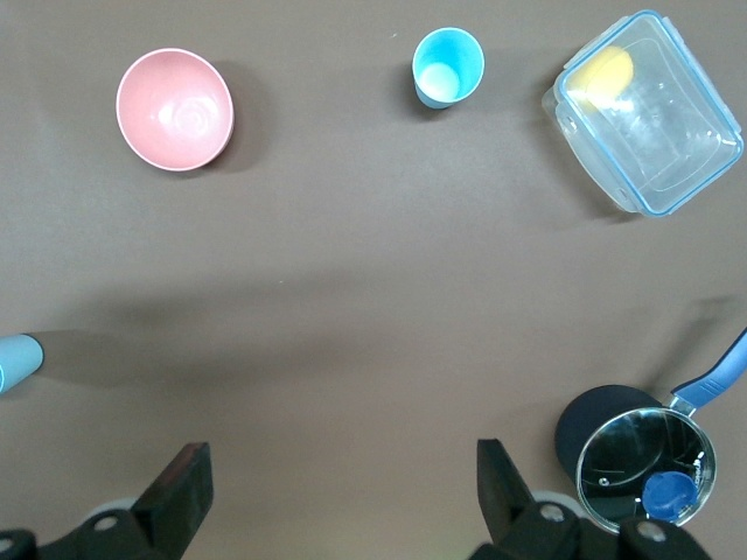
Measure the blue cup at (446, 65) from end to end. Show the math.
Real size: about 8.8 cm
Opposite edges: (414, 82), (480, 49)
Size in the image = sqrt((480 - 414)^2 + (82 - 49)^2) = 74 px
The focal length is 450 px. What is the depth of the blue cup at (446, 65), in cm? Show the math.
Depth = focal length * real size / size in the image = 450 * 8.8 / 74 = 53.5 cm
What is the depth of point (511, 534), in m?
0.098
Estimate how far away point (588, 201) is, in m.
0.584
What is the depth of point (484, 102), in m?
0.566
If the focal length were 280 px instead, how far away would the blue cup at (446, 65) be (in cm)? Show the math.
Depth = focal length * real size / size in the image = 280 * 8.8 / 74 = 33.3 cm
